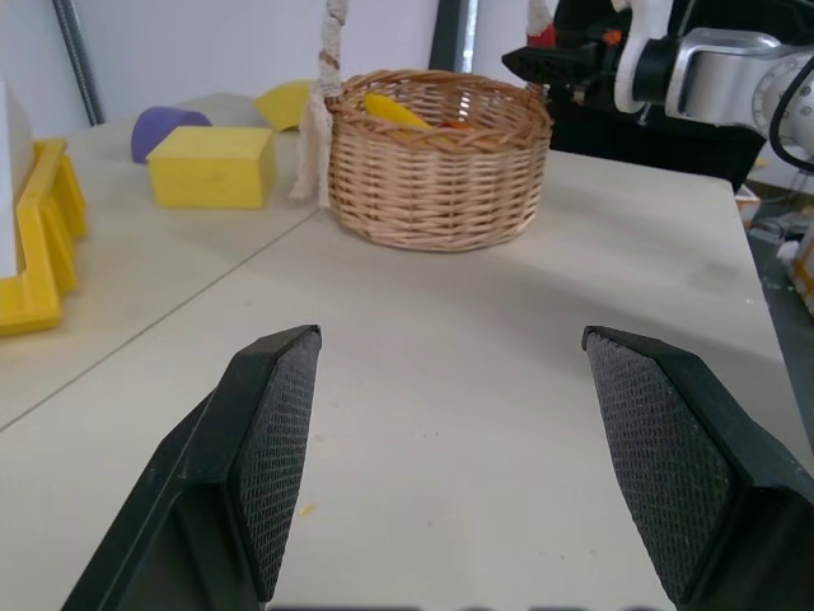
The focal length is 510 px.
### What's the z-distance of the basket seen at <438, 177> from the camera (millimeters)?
390 millimeters from the camera.

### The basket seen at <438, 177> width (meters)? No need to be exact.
0.18 meters, roughly.

